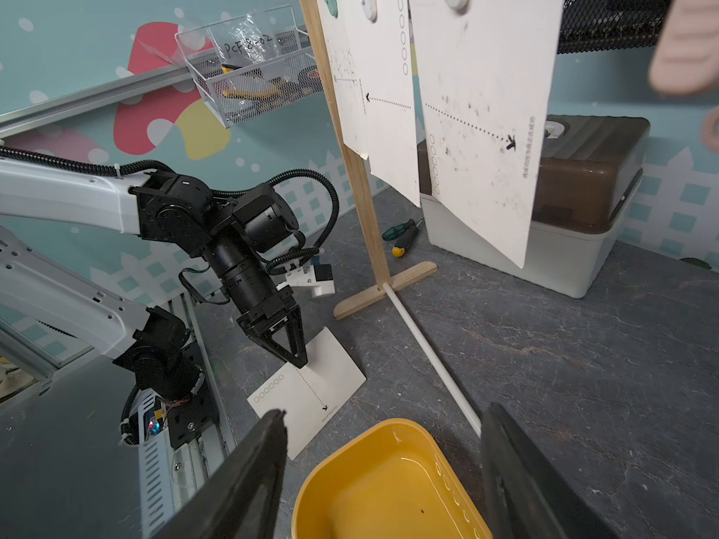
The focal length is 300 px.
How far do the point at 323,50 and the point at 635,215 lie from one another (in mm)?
607

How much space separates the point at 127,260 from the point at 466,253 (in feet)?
2.41

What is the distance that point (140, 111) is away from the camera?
2.006 feet

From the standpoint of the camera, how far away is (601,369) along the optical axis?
1.278 feet

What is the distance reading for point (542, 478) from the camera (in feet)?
0.20

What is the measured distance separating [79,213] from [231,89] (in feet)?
1.09

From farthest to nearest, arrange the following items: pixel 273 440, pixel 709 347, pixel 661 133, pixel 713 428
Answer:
pixel 661 133
pixel 709 347
pixel 713 428
pixel 273 440

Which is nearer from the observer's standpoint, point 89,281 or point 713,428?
point 713,428

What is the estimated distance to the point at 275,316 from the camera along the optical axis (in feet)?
1.32

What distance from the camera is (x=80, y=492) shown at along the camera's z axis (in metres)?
0.48

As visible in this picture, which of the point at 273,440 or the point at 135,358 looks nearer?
the point at 273,440

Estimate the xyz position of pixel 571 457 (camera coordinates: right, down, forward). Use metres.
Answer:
(0.245, 0.201, 0.336)

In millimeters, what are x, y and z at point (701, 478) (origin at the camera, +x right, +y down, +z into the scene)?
(351, 200, 291)

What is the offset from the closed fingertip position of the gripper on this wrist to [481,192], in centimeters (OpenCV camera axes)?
(6.7, -9.2, 8.0)

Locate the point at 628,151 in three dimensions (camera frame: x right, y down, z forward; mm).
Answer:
(344, -141, 359)

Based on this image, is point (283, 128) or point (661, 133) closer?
point (661, 133)

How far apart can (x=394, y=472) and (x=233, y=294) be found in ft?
0.95

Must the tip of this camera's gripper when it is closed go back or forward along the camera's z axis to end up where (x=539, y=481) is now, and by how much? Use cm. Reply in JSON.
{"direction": "back", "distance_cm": 3.5}

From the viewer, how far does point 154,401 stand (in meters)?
0.56

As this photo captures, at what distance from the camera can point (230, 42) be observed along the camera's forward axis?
0.60m

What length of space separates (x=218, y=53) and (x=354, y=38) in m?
0.50

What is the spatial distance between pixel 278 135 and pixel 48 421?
0.70 m

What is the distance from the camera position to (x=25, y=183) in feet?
1.05

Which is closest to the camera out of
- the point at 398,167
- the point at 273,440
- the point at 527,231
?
the point at 273,440

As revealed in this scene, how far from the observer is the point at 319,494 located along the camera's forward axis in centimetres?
34.6

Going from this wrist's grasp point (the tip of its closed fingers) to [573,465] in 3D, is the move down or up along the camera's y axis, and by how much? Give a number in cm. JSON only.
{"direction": "down", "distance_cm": 15.8}

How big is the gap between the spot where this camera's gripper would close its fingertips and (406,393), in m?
0.38
